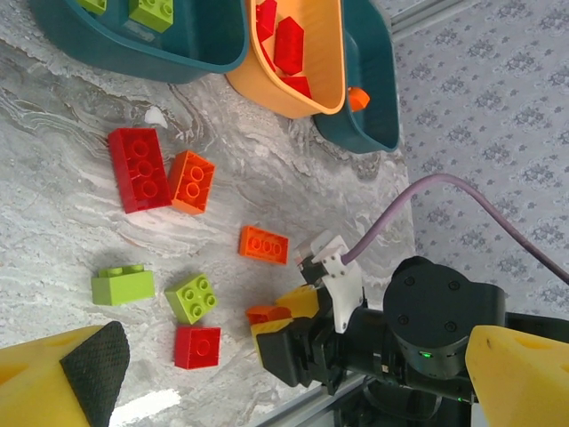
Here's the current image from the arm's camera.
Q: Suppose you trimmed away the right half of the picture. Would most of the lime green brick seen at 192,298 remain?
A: Yes.
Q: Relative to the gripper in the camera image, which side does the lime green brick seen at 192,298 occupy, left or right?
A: Left.
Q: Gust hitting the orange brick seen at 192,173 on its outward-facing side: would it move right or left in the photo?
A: Right.
